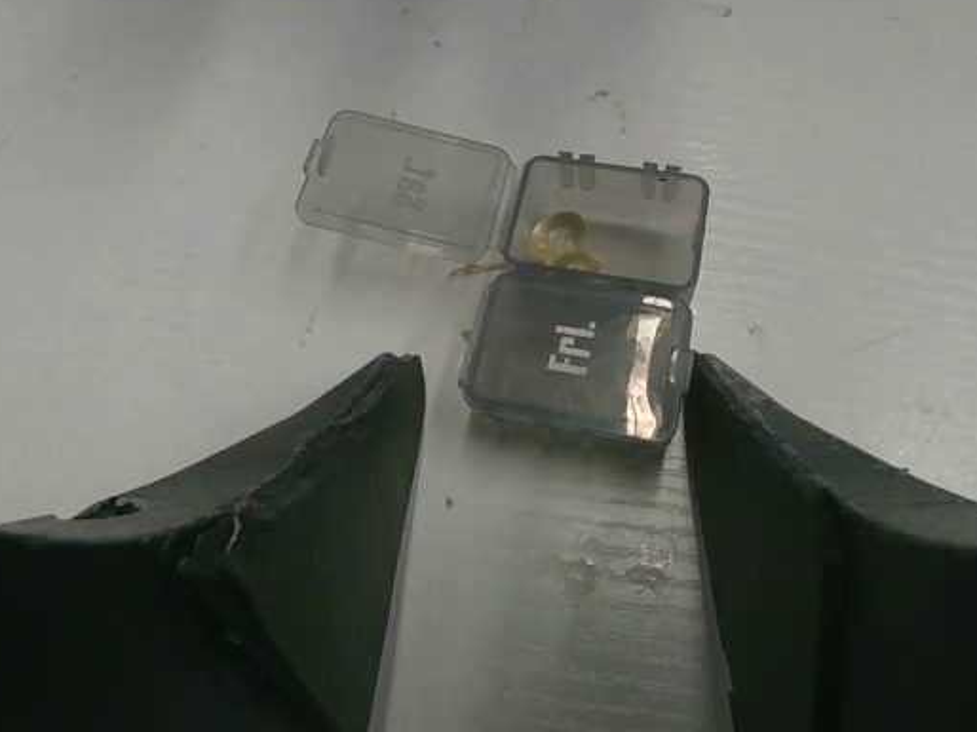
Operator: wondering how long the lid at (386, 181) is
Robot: approximately 39 mm
